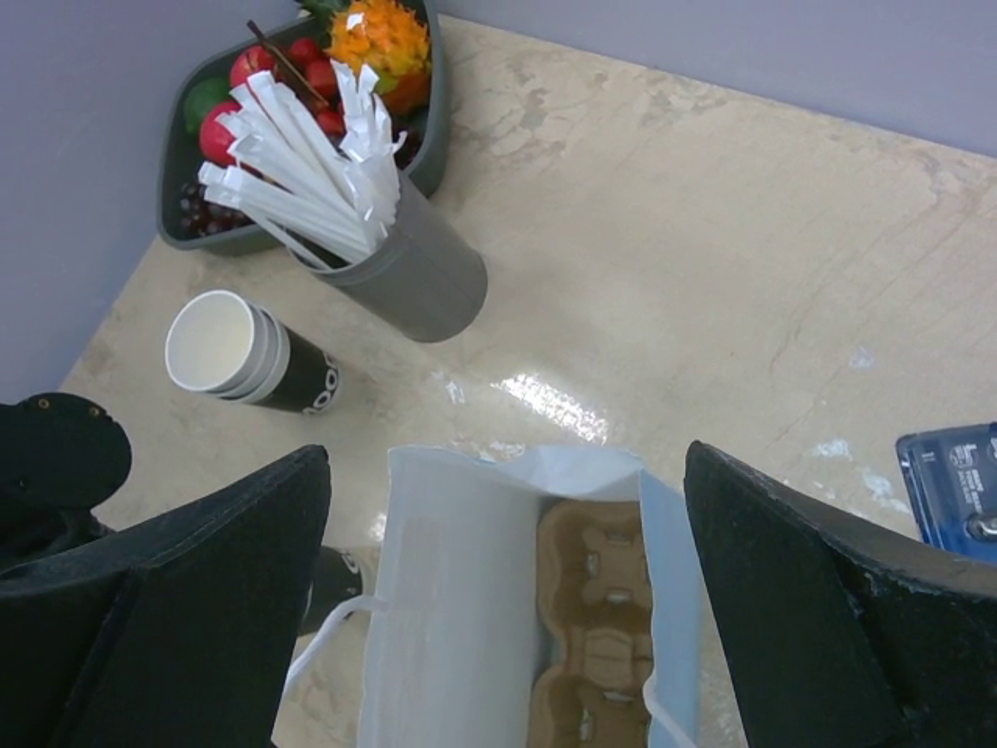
Please report the distance between the fingertips and the bag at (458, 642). Round it.
The fingertips are 21 centimeters from the bag.
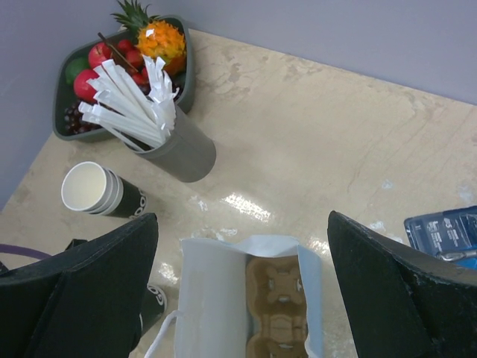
Please report the distance between the fingertips and the bag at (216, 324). Round it.
The fingertips are 22 centimeters from the bag.
